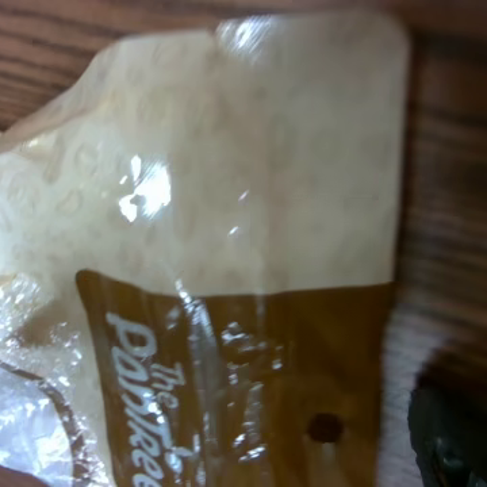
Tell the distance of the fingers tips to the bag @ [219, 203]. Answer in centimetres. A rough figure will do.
Approximately 5 centimetres.
